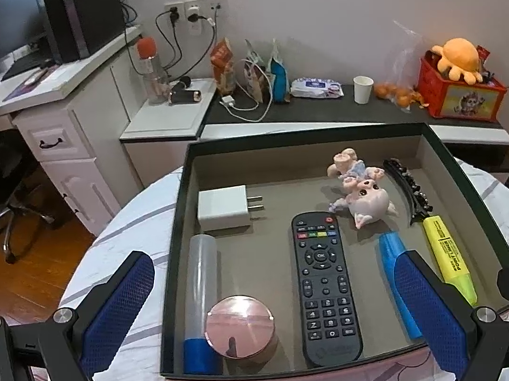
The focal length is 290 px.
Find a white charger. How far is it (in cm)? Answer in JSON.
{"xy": [224, 208], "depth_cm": 27.8}
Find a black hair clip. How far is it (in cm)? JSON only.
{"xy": [409, 187], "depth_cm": 29.5}
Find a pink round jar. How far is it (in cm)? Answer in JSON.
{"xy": [241, 331], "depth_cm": 16.5}
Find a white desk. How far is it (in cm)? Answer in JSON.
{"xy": [43, 95], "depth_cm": 61.5}
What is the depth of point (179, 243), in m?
0.231
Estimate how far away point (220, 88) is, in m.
1.091
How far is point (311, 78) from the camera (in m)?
1.128
